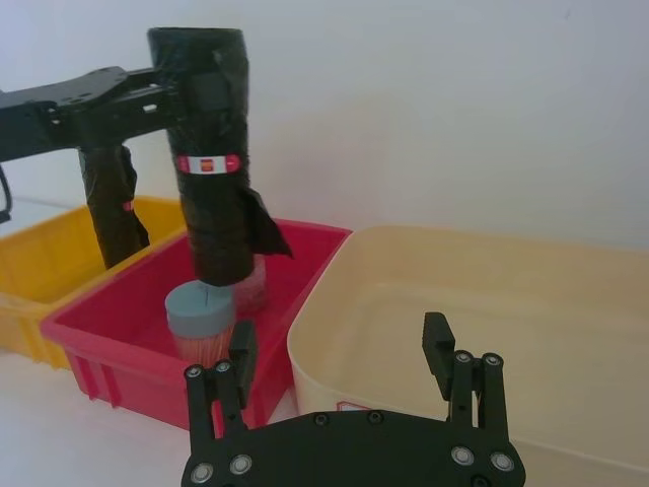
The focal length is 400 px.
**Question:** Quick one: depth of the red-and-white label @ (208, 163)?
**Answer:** About 23.6 centimetres.

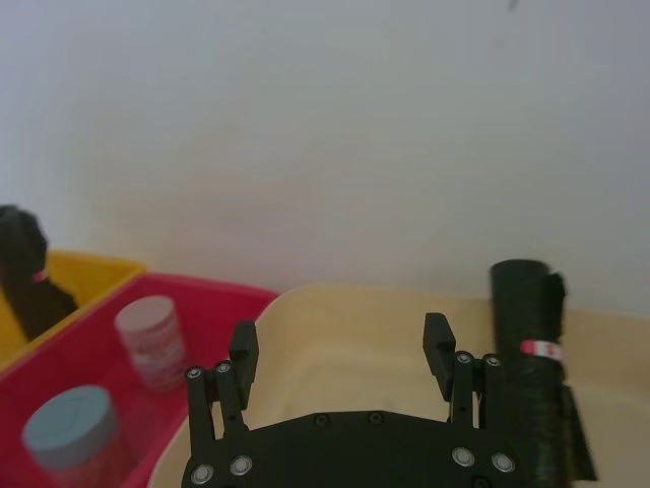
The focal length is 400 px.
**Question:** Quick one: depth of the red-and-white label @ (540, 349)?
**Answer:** About 28.0 centimetres.

